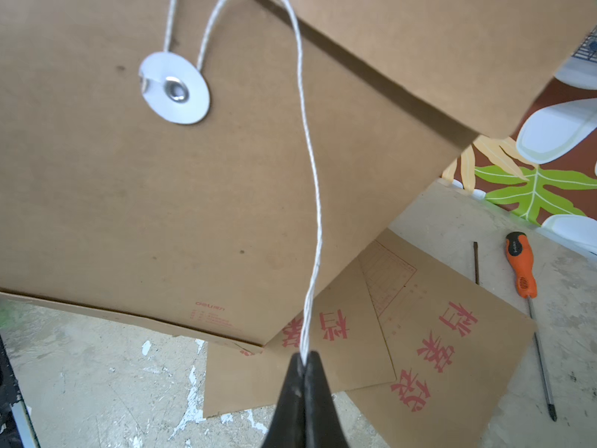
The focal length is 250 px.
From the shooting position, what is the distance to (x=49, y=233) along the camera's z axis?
0.141 m

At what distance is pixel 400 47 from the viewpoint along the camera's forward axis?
0.069 meters

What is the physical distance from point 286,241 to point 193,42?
0.087 meters

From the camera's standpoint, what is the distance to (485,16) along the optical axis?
0.207 feet

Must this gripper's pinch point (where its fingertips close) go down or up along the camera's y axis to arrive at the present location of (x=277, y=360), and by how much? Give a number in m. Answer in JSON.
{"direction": "down", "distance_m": 0.115}

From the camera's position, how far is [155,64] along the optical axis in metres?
0.083

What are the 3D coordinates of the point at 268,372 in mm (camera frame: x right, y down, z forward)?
(-38, 176, 321)

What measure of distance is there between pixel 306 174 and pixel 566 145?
0.542m

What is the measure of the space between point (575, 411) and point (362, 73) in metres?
0.467

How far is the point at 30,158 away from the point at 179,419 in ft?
1.013

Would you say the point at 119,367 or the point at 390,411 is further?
the point at 119,367

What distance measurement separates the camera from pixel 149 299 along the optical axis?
0.585 feet

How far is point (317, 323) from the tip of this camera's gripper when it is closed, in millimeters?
274

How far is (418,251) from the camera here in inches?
17.09

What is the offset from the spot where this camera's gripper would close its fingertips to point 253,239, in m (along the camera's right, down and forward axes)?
(-0.026, -0.043, 0.039)

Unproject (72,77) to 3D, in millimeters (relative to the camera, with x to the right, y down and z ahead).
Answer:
(-79, -48, 89)

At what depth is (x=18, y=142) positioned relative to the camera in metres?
0.106

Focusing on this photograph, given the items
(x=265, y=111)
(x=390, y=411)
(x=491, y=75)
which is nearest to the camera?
(x=491, y=75)

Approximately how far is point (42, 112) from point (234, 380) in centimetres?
31.4

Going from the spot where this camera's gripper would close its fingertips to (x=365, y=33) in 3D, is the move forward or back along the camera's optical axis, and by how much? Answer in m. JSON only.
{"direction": "back", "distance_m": 0.026}

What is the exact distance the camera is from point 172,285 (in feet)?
0.545

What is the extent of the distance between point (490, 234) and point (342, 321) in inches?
13.02

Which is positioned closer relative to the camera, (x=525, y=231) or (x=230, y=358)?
(x=230, y=358)

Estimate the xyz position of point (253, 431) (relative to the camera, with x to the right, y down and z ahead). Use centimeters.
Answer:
(-5.2, 22.4, 29.2)

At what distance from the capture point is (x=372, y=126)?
0.301ft

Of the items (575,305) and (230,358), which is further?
(575,305)

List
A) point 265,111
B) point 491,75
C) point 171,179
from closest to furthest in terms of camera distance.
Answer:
point 491,75 → point 265,111 → point 171,179
